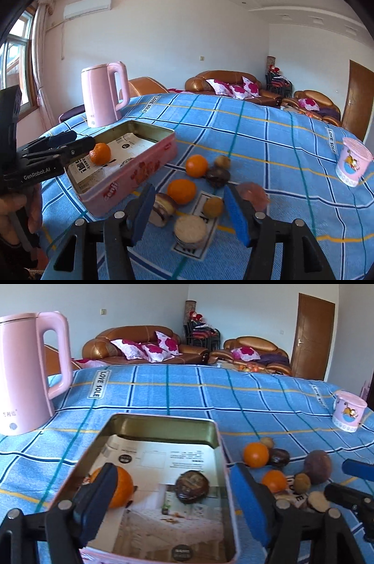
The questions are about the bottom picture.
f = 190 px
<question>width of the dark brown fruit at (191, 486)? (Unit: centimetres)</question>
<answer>3.5 cm</answer>
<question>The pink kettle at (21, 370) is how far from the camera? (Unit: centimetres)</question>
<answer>24.8 cm</answer>
